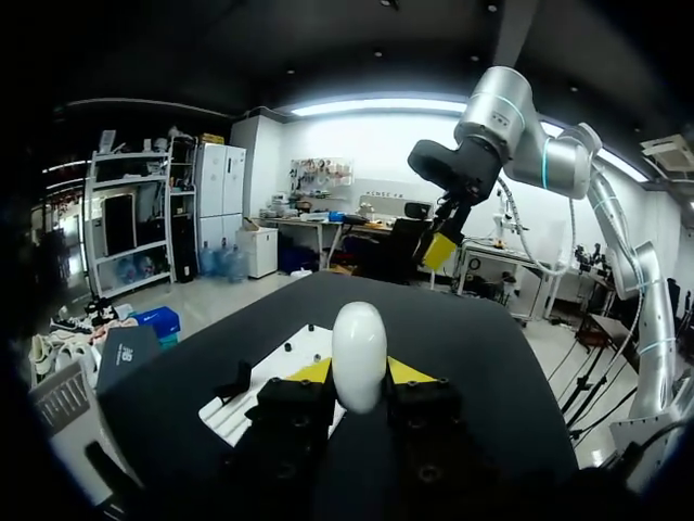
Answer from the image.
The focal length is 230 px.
lens-to-case @ (360,356) distance = 0.10 meters
viewer distance to the surface at (478,407) = 0.27 meters
the case @ (360,356) → the surface at (354,104) length = 3.36 meters
the surface at (299,200) camera distance = 3.55 meters
